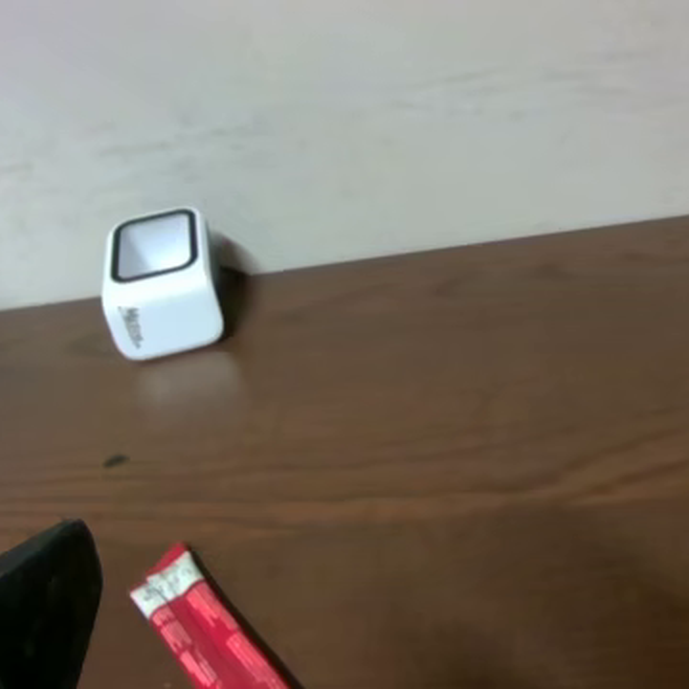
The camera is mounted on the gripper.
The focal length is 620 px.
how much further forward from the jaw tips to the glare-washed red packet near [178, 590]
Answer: 5.7 inches forward.
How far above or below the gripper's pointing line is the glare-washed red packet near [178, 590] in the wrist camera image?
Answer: Around 6.2 inches down, I think.
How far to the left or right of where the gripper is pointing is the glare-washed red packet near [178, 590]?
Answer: About 4.2 inches to the left, I think.
